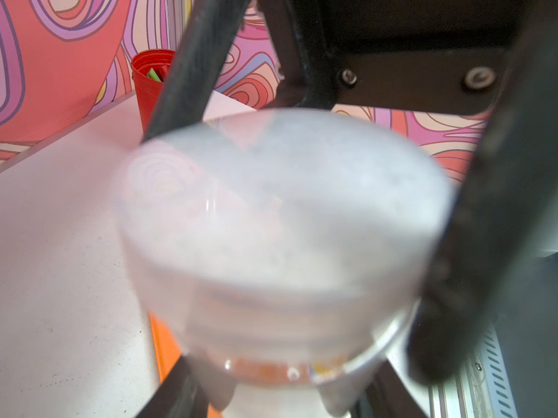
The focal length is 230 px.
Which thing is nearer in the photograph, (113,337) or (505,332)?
(113,337)

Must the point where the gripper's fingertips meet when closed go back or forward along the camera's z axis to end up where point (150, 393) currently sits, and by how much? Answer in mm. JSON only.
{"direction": "forward", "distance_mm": 152}

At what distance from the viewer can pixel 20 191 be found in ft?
1.08

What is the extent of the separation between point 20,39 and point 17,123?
12.2 centimetres

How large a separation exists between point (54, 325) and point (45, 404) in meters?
0.07

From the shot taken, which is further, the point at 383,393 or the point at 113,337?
the point at 113,337

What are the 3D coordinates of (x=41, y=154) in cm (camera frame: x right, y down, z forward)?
(-40.4, -8.6, 37.2)

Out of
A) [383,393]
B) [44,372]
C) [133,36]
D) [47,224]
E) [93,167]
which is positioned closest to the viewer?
[383,393]

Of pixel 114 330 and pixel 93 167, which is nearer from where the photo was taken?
pixel 114 330

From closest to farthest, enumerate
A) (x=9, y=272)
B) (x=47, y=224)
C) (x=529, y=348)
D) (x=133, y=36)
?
(x=9, y=272) → (x=47, y=224) → (x=529, y=348) → (x=133, y=36)

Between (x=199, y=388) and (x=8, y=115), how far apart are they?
53.2 centimetres

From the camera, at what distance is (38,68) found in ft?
1.20

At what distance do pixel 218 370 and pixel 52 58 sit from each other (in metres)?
0.57

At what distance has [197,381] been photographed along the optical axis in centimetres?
7.0

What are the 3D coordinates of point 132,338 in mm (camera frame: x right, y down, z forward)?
(-174, 143, 270)

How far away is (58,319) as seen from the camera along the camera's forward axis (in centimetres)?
25.9

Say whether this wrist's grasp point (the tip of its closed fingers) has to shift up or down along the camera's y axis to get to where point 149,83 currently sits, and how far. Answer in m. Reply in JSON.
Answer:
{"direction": "up", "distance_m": 0.217}

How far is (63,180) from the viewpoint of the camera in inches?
14.09

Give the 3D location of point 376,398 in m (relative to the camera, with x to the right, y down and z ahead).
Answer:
(0.027, 0.049, 0.067)

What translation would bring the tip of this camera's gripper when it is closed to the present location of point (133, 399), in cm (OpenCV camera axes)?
(-14.9, 13.9, 14.5)

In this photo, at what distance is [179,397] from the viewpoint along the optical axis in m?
0.06

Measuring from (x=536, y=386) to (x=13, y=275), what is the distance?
749 mm

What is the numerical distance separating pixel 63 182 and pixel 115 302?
21.8 cm

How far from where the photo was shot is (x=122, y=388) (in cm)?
24.3

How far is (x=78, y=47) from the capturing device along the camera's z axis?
0.41 metres

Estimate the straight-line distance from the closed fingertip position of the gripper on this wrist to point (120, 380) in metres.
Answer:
0.26

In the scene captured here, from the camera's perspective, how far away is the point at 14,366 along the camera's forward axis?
228mm
